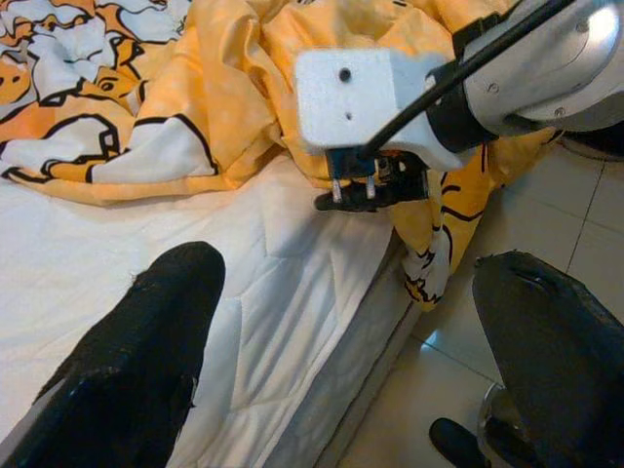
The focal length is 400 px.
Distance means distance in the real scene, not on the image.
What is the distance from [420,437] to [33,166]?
0.78 metres

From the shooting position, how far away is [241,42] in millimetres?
318

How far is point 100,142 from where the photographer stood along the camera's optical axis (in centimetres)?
37.0

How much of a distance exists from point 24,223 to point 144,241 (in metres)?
0.12

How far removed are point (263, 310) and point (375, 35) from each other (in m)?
0.29

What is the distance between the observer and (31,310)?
0.30 metres

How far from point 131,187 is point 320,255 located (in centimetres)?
17.1

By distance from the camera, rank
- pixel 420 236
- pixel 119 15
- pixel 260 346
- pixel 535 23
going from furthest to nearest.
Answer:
pixel 119 15
pixel 420 236
pixel 260 346
pixel 535 23

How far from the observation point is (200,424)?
0.27 metres

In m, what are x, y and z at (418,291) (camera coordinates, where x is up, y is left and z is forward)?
(-0.061, -0.114, 0.441)

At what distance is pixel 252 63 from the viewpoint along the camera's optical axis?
31.3cm

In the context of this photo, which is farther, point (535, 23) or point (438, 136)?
point (438, 136)

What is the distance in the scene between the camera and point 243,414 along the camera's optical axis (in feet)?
0.96

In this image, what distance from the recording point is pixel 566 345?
0.07m

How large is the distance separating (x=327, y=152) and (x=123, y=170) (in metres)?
0.23

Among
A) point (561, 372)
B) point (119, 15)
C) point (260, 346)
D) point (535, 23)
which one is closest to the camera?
point (561, 372)

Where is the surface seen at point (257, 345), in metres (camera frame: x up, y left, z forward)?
(-0.081, 0.042, 0.295)

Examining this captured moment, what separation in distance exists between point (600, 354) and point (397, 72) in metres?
0.15

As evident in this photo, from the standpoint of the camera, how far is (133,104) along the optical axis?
1.332 feet

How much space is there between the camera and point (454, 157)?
21.4 centimetres

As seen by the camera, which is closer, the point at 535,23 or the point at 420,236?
the point at 535,23

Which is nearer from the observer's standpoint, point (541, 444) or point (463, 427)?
point (541, 444)

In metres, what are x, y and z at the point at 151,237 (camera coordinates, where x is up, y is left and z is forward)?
(-0.001, 0.136, 0.329)
